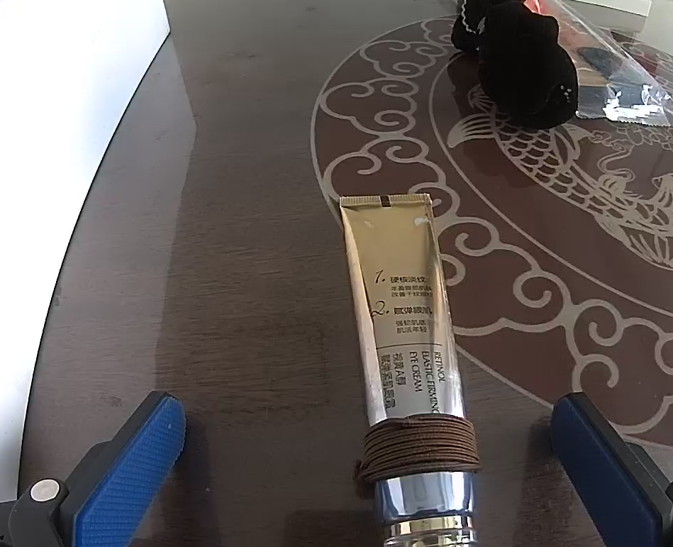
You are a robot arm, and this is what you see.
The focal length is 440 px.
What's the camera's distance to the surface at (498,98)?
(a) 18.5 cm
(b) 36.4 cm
a
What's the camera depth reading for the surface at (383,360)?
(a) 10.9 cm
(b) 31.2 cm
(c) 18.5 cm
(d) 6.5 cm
a
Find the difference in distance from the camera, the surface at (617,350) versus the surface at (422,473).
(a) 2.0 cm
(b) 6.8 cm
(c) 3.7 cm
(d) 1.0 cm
c
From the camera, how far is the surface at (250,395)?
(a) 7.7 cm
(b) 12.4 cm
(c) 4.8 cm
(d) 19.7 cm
b
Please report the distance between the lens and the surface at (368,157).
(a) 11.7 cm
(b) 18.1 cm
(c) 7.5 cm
b
